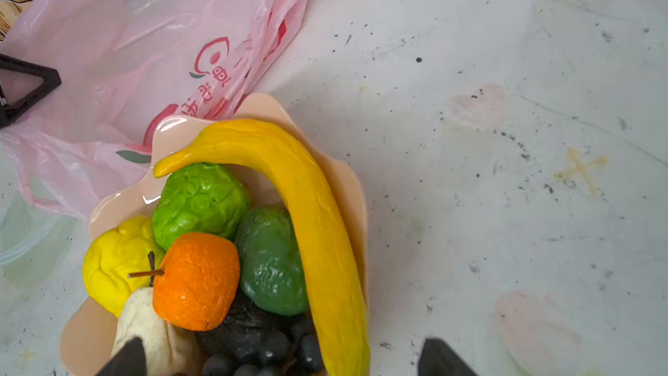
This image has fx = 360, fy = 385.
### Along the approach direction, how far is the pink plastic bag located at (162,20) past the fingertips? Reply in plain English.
Around 41.3cm forward.

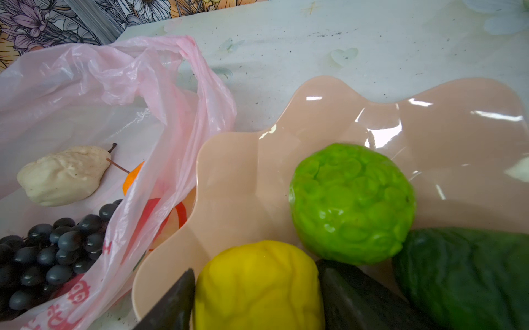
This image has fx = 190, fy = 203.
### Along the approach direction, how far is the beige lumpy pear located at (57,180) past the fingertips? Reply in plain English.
Around 13.6cm forward.

